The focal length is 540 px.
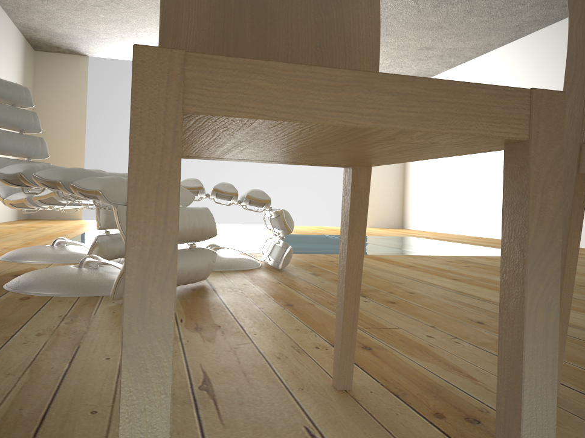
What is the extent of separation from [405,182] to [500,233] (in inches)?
107

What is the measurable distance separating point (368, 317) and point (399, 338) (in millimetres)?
249

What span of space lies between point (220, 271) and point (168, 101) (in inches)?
83.9

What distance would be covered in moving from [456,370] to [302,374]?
0.32m

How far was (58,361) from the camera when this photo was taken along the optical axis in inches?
41.2

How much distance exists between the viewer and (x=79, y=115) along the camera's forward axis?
7.89 meters

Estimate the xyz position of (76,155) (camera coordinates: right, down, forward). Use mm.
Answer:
(-3199, -936, 7904)

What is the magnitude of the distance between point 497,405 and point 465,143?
0.27 meters

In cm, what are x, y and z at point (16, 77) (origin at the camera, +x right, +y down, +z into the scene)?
(-351, -180, 674)

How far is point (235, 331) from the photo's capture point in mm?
1345

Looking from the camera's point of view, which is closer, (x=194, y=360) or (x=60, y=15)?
(x=194, y=360)

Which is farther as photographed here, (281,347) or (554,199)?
(281,347)

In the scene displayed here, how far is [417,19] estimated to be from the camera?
5.89m

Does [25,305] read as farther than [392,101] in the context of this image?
Yes

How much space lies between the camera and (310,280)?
91.7 inches

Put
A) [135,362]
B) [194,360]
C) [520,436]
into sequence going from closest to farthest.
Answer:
[135,362] < [520,436] < [194,360]

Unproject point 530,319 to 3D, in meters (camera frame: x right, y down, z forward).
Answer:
(0.23, 0.10, 0.51)

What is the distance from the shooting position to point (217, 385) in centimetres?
95

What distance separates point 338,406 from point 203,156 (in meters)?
0.45

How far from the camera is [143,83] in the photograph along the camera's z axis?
411 millimetres

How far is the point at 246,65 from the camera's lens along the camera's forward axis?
1.42 feet

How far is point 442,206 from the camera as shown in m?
8.05

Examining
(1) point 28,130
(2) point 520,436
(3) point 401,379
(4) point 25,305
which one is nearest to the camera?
(2) point 520,436
